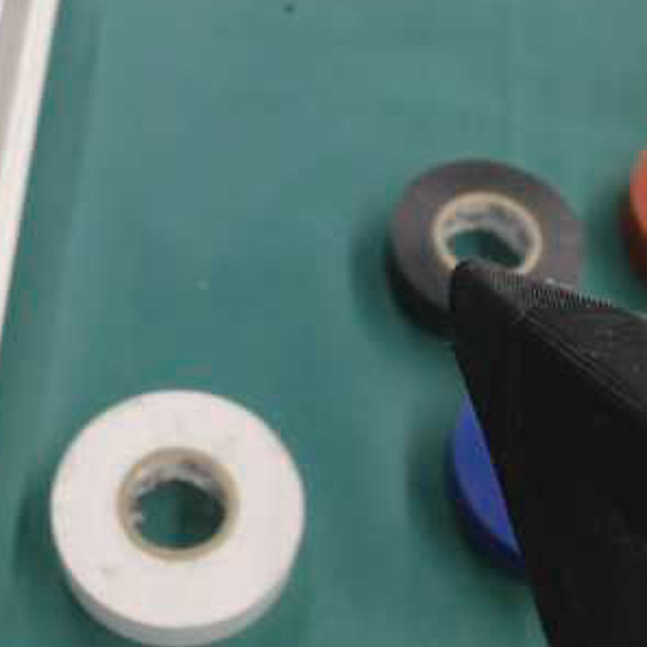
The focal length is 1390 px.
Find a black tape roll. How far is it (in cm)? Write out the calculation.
Location: (513, 216)
Edges: (393, 265), (566, 204)
Apparent span = √((566 - 393)² + (265 - 204)²) = 183 px
Physical span ≈ 6.6 cm
Distance = focal length · physical span / apparent span = 1390 · 6.6 / 183 = 50.1 cm
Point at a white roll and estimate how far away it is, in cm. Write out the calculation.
Location: (164, 597)
Edges: (177, 393), (177, 645)
Apparent span = 645 - 393 = 252 px
Physical span ≈ 7.7 cm
Distance = focal length · physical span / apparent span = 1390 · 7.7 / 252 = 42.5 cm
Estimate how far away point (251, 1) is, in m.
0.55
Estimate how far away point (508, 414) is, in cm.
14.4
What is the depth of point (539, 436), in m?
0.14
